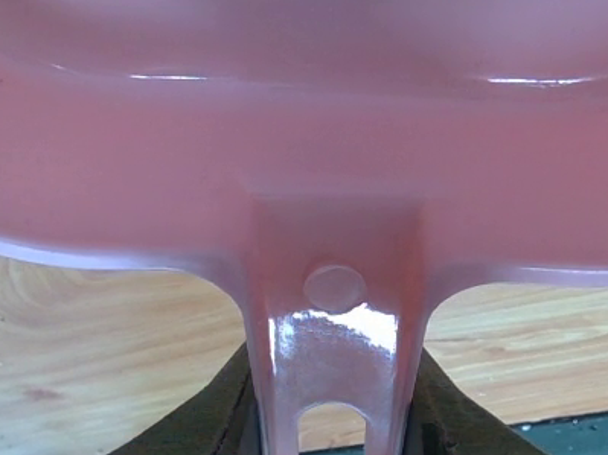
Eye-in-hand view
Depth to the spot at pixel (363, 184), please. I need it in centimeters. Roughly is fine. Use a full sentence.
The z-distance from the camera to the spot at pixel (363, 184) is 9cm.

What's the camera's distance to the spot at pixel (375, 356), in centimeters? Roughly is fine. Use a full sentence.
Seen from the camera, the spot at pixel (375, 356) lies at a depth of 9cm.

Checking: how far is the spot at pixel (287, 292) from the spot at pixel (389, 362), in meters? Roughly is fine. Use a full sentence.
In the real scene, the spot at pixel (287, 292) and the spot at pixel (389, 362) are separated by 0.02m, point to point.

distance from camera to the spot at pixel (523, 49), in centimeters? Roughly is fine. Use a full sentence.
The spot at pixel (523, 49) appears at a camera distance of 9cm.

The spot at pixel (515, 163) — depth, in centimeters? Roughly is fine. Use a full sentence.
The spot at pixel (515, 163) lies at roughly 9cm from the camera.

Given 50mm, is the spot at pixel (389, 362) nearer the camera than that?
no

